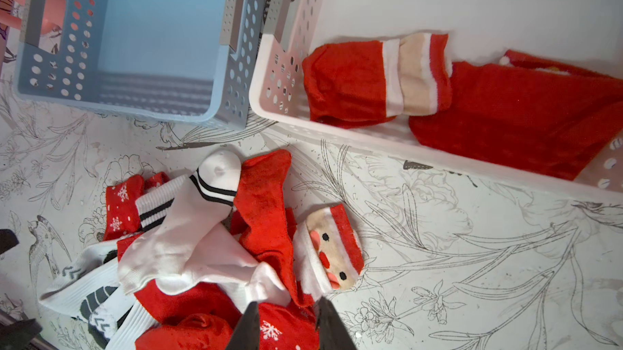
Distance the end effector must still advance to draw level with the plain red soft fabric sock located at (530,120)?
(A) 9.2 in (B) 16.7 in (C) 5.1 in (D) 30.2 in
(C) 5.1 in
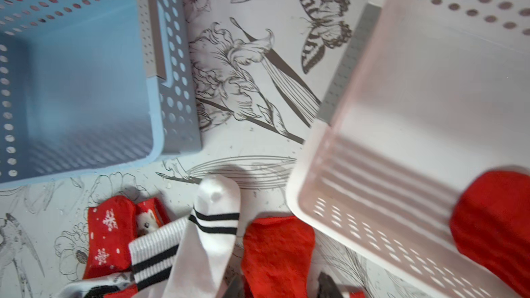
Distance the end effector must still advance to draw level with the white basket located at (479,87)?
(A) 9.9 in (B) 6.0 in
(B) 6.0 in
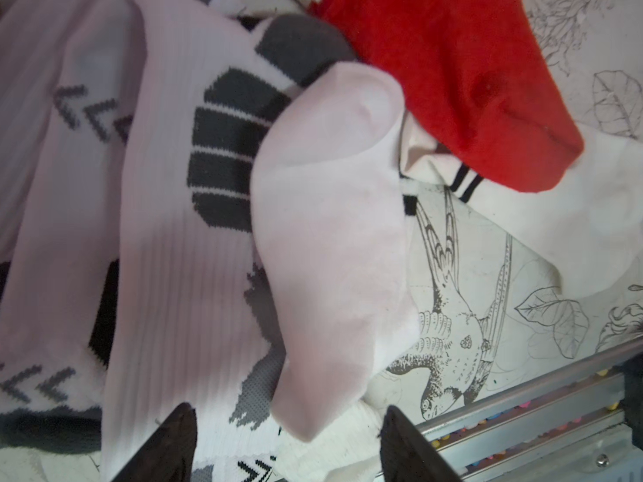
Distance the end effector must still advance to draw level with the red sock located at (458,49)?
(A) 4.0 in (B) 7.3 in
(A) 4.0 in
